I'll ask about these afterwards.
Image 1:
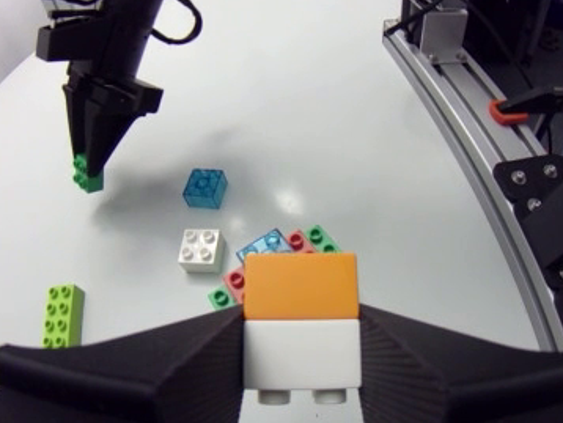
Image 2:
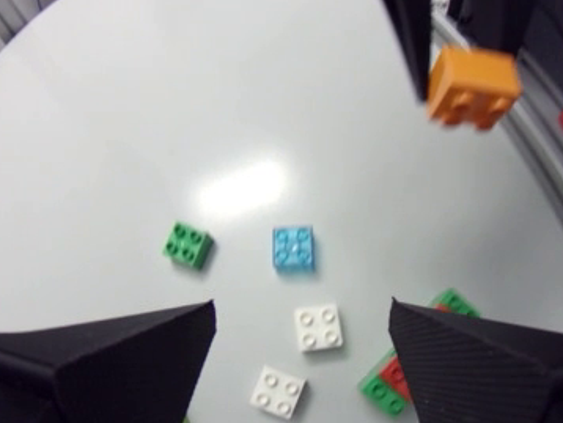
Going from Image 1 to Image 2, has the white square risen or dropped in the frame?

dropped

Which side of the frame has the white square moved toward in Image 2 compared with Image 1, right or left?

right

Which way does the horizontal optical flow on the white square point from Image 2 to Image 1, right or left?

left

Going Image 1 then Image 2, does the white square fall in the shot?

yes

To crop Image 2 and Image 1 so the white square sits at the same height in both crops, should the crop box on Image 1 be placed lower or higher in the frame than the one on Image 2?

higher

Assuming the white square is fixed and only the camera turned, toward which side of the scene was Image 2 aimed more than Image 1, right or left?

left

